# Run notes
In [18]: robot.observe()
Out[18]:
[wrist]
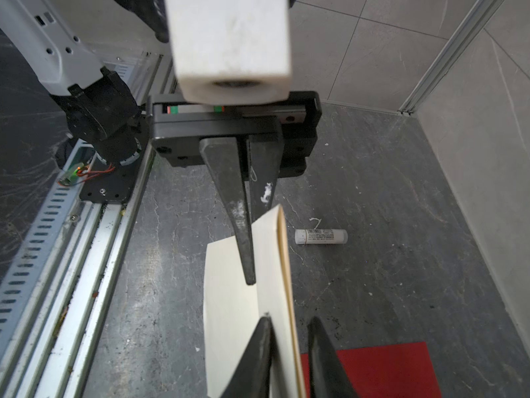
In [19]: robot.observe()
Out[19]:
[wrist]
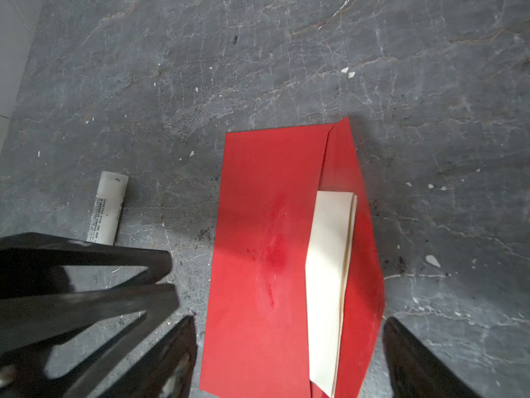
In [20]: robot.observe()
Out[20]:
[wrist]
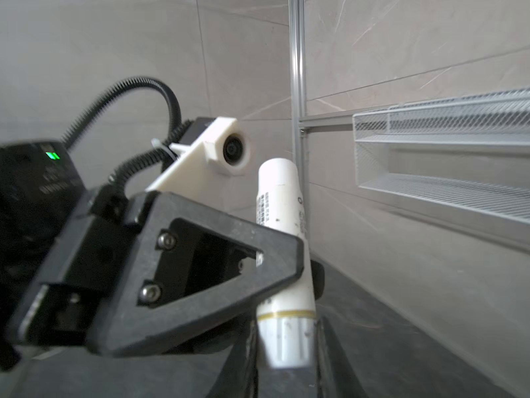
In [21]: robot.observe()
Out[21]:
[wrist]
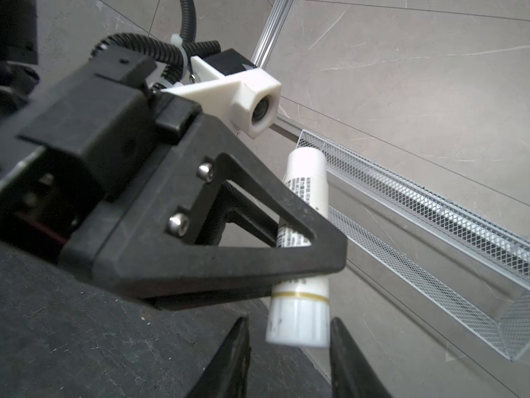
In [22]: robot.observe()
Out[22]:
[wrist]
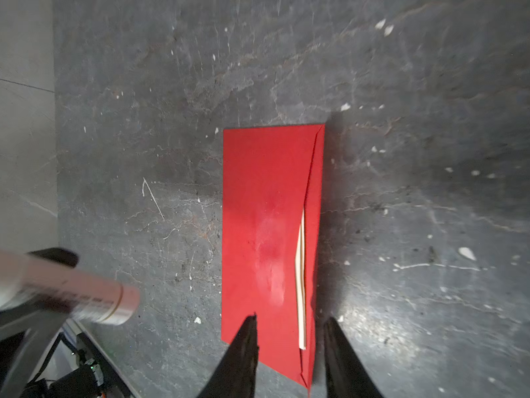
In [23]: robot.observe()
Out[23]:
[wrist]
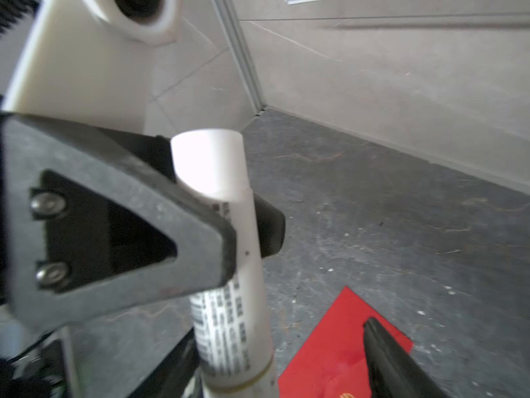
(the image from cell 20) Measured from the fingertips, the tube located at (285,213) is 4.5 centimeters away.
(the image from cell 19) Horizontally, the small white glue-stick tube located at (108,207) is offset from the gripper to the left.
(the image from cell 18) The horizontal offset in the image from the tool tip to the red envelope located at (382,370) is 14.6 centimeters right.
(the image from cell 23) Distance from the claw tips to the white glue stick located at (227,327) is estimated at 3.6 centimeters.
